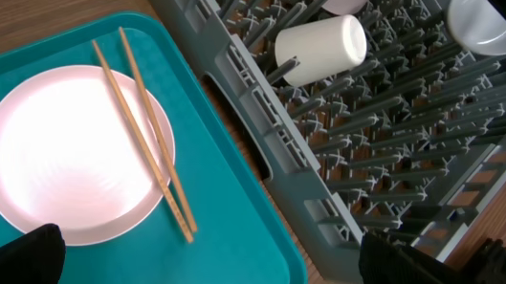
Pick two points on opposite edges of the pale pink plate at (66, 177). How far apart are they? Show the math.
True size ≈ 17.8 cm
Edges: (21, 83), (98, 242)
Size in pixels = √((98 − 21)² + (242 − 83)²) = 177 px
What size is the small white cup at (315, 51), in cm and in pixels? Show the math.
True size ≈ 10.0 cm
Edges: (276, 61), (365, 39)
Size in pixels = √((365 − 276)² + (61 − 39)²) = 92 px
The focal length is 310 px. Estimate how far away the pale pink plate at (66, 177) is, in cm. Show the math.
Depth = focal length × true size / size in pixels = 310 × 17.8 / 177 = 31.2 cm
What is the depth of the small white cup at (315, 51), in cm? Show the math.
Depth = focal length × true size / size in pixels = 310 × 10.0 / 92 = 33.7 cm
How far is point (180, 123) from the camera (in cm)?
37.7
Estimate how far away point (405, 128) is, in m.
0.460
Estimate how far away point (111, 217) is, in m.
0.323
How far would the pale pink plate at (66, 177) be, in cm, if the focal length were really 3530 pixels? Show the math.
Depth = focal length × true size / size in pixels = 3530 × 17.8 / 177 = 355.0 cm
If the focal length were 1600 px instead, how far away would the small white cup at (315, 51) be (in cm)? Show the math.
Depth = focal length × true size / size in pixels = 1600 × 10.0 / 92 = 173.9 cm
